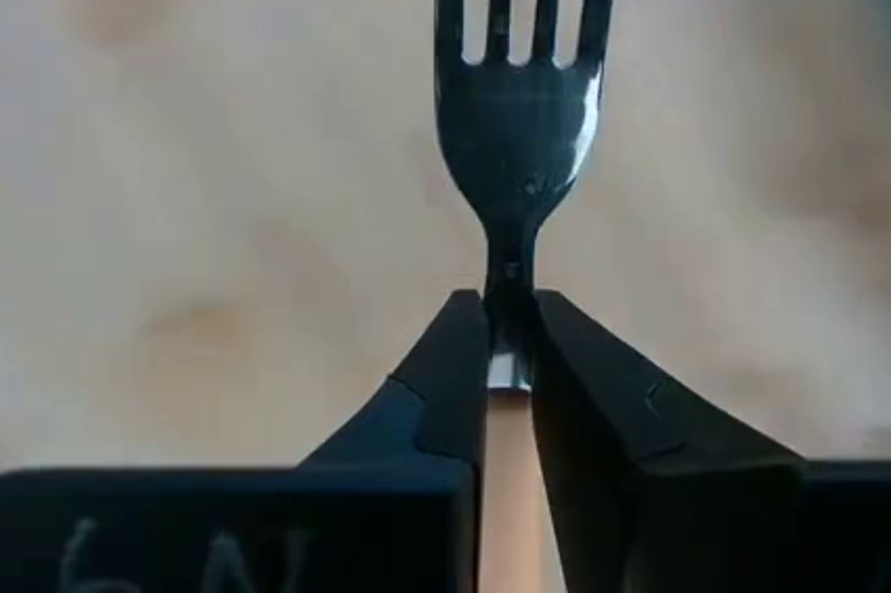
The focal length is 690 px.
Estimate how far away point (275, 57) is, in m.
0.25
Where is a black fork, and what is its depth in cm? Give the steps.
Location: (516, 112)
Edges: (437, 109), (596, 114)
Apparent size = sqrt((596 - 437)**2 + (114 - 109)**2) = 159 px
True size ~ 2.6 cm
Depth = focal length * true size / apparent size = 690 * 2.6 / 159 = 11.3 cm
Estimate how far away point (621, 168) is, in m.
0.27
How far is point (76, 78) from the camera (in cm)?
23.4
